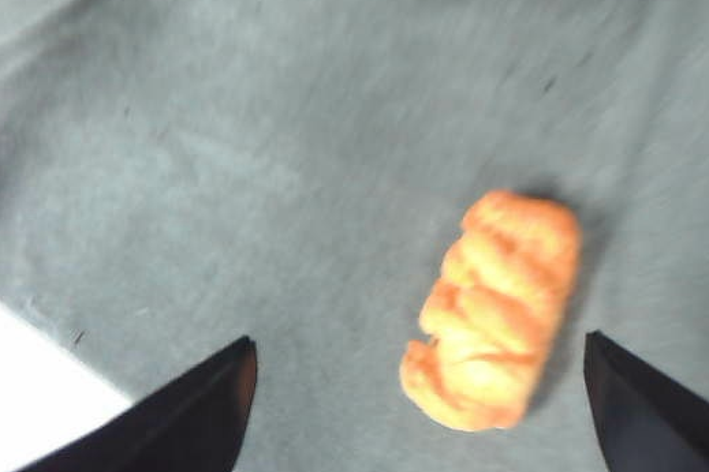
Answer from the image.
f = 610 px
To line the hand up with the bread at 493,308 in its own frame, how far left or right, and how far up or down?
right: 0.031 m, then down: 0.064 m
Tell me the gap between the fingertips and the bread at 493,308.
0.145 m
